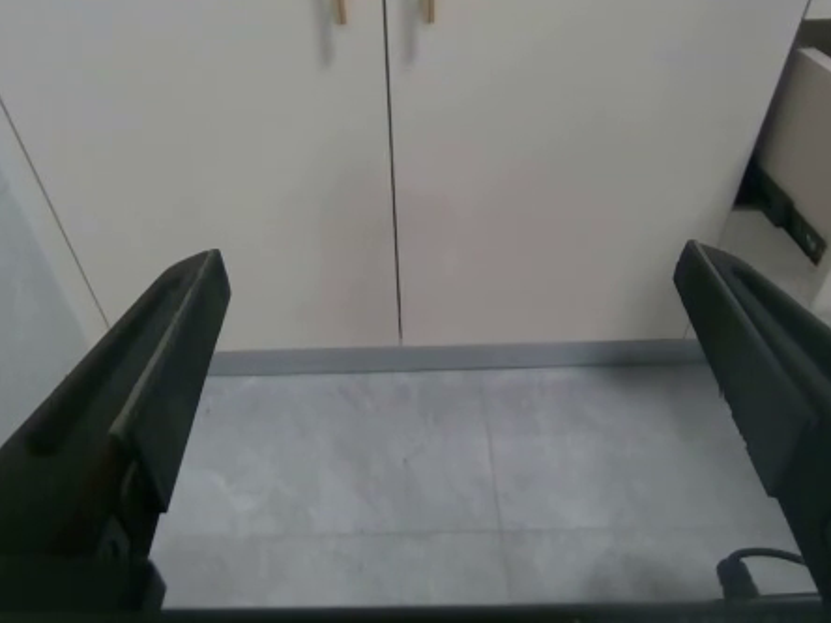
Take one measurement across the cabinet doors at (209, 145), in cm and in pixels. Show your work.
Physical span ≈ 40.3 cm
Edges: (24, 152), (389, 139)
Apparent span = sqrt((389 - 24)^2 + (152 - 139)^2) = 365 px
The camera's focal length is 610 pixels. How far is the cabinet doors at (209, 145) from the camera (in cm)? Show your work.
Distance from the camera = focal length * physical span / apparent span = 610 * 40.3 / 365 = 67.4 cm
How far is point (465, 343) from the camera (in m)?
0.92
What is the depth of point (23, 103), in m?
0.63
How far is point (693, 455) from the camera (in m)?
0.90
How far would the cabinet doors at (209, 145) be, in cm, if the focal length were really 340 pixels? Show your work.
Distance from the camera = focal length * physical span / apparent span = 340 * 40.3 / 365 = 37.5 cm
